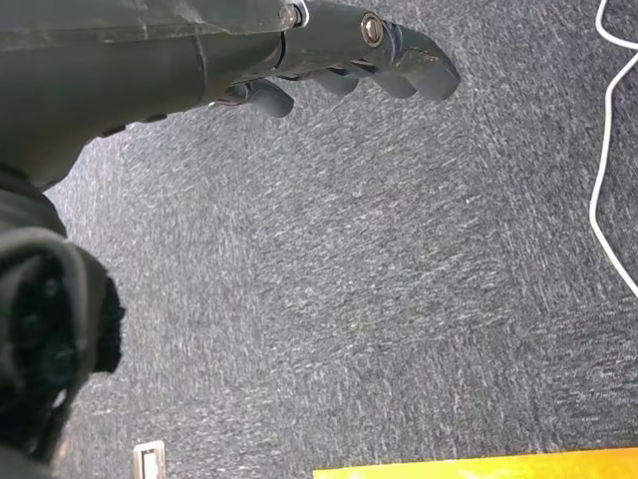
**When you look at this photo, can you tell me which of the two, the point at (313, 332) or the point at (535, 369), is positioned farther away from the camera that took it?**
point at (313, 332)

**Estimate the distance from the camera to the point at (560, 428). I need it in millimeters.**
503

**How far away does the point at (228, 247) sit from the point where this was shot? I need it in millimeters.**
939

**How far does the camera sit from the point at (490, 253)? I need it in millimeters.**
590

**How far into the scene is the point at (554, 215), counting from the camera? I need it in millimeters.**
544

